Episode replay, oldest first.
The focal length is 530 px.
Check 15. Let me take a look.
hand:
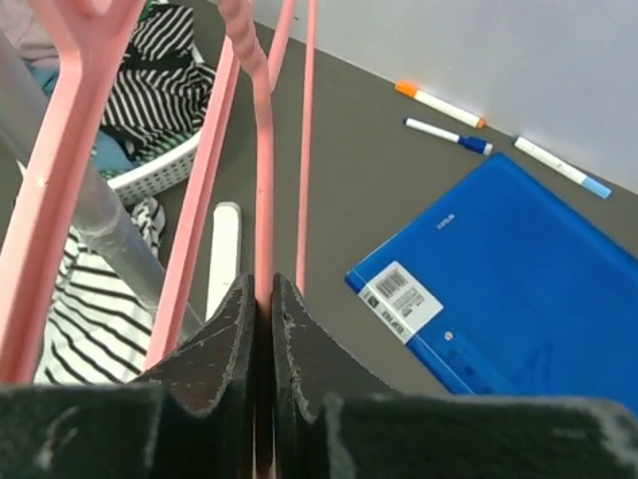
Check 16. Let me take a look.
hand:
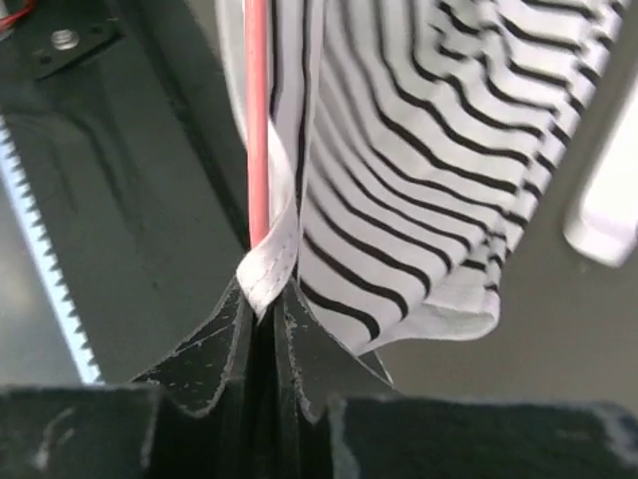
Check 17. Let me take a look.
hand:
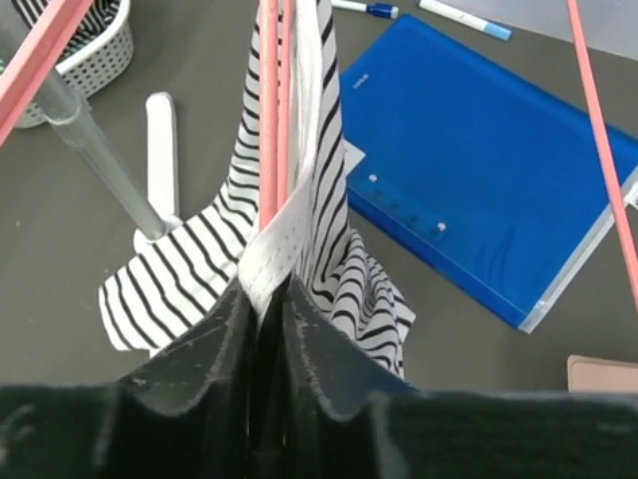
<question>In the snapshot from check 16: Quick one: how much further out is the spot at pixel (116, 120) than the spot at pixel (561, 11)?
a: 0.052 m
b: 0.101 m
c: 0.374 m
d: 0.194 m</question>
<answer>a</answer>
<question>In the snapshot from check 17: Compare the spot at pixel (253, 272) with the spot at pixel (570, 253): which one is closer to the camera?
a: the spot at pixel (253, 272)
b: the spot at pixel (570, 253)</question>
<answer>a</answer>
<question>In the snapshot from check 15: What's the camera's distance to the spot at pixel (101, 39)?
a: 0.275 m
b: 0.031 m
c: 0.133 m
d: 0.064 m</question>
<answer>c</answer>
